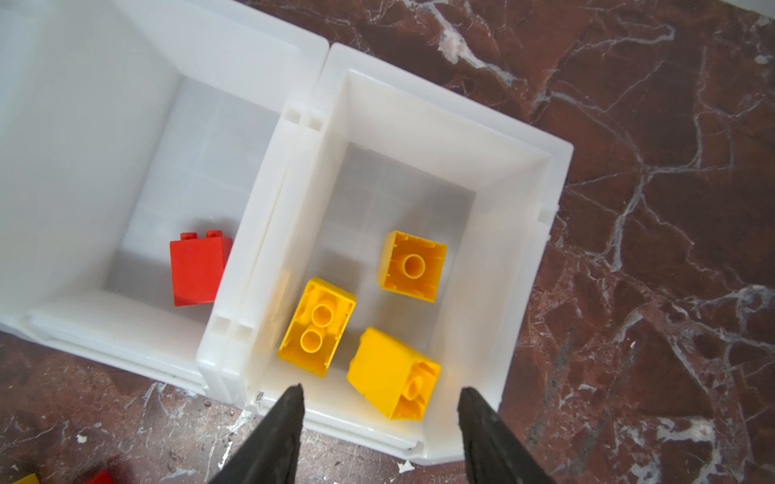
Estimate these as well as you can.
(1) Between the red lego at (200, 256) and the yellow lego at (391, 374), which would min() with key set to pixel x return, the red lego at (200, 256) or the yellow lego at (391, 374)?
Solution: The red lego.
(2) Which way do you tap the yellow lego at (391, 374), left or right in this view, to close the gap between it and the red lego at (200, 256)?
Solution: Left.
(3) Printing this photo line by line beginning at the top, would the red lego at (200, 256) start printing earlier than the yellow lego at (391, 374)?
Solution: Yes.
